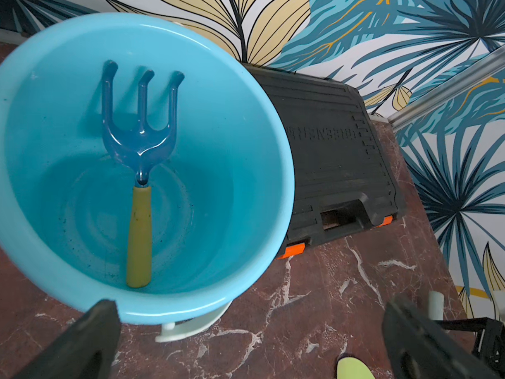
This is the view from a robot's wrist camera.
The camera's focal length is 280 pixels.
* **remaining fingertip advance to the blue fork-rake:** 7.1 in
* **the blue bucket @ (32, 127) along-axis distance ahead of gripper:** 4.8 in
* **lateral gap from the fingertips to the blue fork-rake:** 4.2 in to the left
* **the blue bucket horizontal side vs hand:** left
